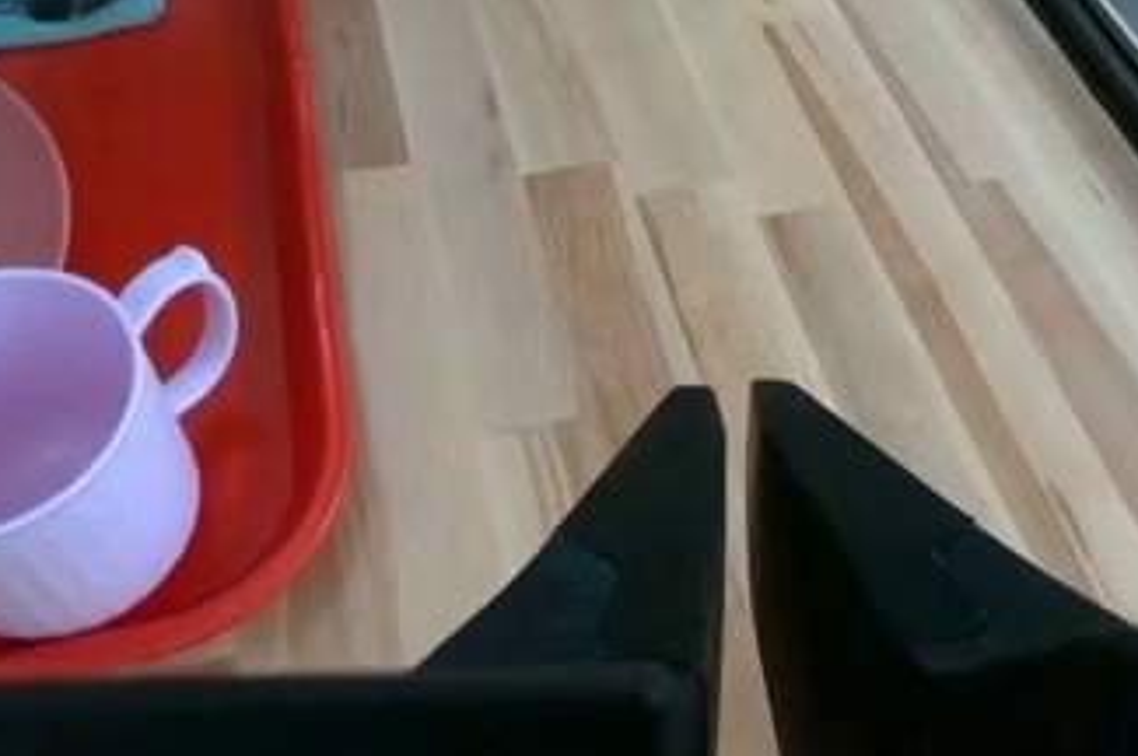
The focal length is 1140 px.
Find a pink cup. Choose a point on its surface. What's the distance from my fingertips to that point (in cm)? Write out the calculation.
Where the fingertips would meet: pixel (726, 433), depth ≈ 10.9 cm
Pink cup: pixel (1, 460), depth ≈ 36.2 cm
Forward = object depth − fingertip depth = 36.2 − 10.9 = 25.3 cm
Right of the fingertips ≈ -20.7 cm
Down from the fingertips ≈ 5.2 cm
Distance = √(forward² + right² + down²) = √(25.3² + (-20.7)² + 5.2²) = 33.1 cm
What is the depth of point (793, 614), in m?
0.082
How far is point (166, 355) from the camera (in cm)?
41.9
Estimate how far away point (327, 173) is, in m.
0.482
